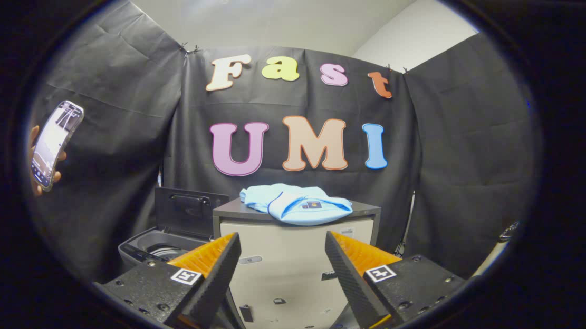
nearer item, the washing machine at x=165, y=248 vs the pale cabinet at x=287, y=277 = The pale cabinet.
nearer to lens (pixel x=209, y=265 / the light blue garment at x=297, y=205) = Pixel x=209, y=265.
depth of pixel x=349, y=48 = 209.2 cm.
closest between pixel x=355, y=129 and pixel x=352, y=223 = Pixel x=352, y=223.
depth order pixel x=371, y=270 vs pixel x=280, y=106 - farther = Pixel x=280, y=106.
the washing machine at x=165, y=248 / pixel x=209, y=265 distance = 66.9 cm.
